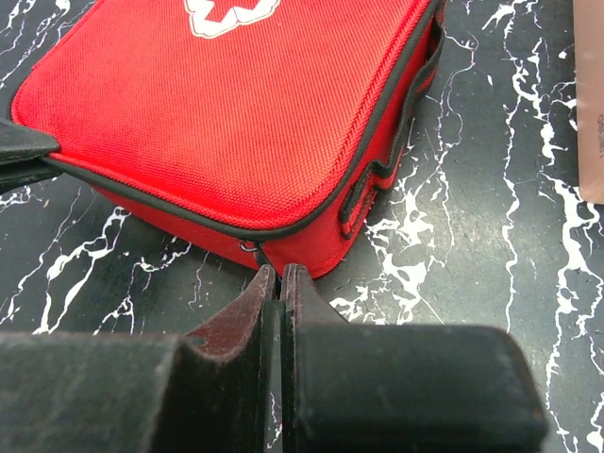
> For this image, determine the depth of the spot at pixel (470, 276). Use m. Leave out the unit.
0.231
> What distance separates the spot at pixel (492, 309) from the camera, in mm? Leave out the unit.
222
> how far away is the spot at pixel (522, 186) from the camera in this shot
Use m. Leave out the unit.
0.249
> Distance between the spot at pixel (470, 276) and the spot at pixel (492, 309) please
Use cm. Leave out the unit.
2.3
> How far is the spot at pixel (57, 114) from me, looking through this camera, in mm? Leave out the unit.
210
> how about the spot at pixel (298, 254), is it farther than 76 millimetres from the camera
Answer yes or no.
Yes
